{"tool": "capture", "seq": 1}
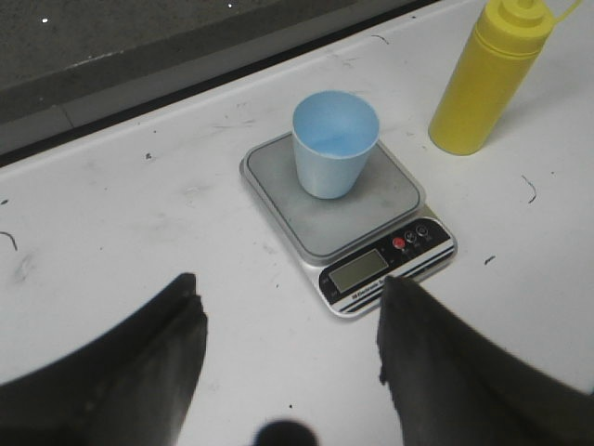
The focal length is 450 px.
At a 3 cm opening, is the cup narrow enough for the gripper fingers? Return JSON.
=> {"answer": false}
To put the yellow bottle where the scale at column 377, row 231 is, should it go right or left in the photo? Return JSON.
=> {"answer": "left"}
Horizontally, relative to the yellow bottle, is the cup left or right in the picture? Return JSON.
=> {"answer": "left"}
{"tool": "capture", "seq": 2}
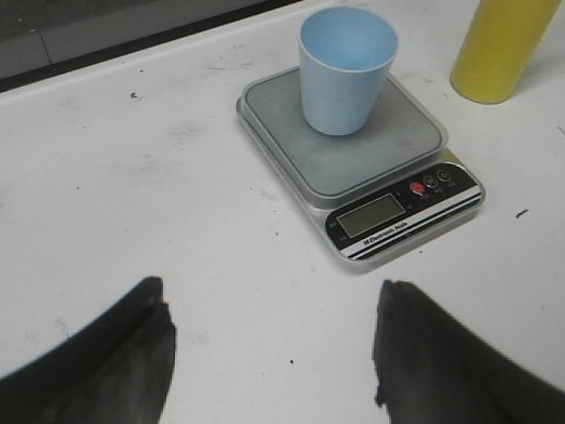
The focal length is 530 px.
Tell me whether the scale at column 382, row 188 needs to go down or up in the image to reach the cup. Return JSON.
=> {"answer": "up"}
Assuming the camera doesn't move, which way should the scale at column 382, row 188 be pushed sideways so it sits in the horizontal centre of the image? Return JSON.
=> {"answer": "left"}
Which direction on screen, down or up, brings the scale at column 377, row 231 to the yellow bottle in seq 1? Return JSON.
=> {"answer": "up"}
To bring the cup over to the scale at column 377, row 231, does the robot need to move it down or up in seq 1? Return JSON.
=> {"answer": "down"}
